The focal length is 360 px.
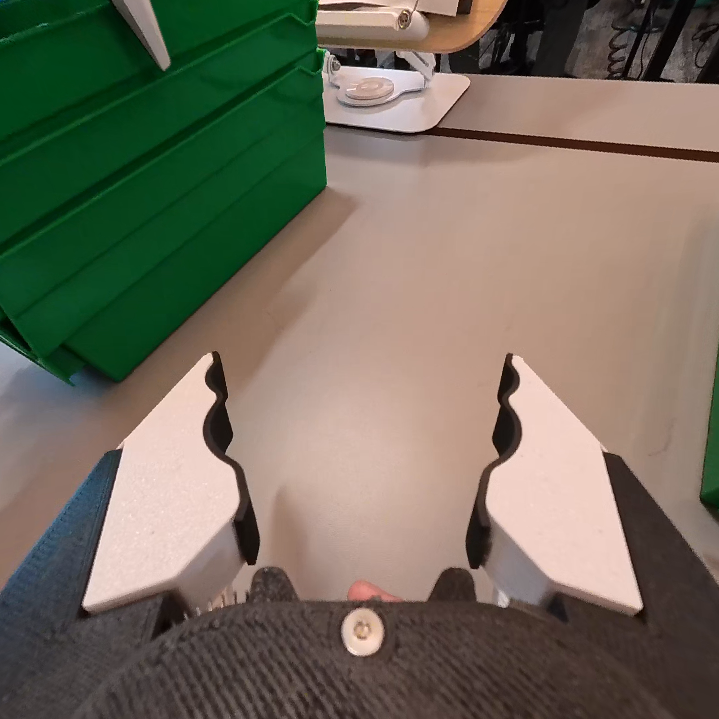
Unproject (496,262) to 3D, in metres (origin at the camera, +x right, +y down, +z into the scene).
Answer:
(0.106, -0.074, 0.283)

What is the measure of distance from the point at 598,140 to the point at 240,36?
1.128 feet

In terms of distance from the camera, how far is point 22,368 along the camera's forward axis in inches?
10.40

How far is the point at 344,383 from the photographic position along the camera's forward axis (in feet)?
0.756

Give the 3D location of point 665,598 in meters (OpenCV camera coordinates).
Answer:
(0.049, 0.038, 0.055)

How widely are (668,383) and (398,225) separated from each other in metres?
0.228

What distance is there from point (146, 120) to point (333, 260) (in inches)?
5.71

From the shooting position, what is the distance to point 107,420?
0.754 feet

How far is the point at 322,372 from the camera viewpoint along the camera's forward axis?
0.237 meters

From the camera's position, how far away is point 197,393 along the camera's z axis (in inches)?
4.05

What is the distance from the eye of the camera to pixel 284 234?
0.333 meters

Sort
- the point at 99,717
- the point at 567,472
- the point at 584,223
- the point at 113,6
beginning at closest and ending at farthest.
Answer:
1. the point at 99,717
2. the point at 567,472
3. the point at 113,6
4. the point at 584,223

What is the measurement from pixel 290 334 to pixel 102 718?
0.228m

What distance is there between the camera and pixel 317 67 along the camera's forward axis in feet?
0.989

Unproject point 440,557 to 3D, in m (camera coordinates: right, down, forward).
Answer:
(0.038, 0.094, 0.165)

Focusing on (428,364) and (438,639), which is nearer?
(438,639)

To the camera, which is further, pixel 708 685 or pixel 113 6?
pixel 113 6

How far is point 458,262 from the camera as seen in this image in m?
0.288

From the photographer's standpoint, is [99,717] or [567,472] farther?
[567,472]

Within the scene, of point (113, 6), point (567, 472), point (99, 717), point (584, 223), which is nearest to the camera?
point (99, 717)

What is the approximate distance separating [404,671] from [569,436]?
6.7 centimetres

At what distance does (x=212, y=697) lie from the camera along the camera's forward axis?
0.136 ft

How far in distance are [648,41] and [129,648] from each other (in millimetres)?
3318
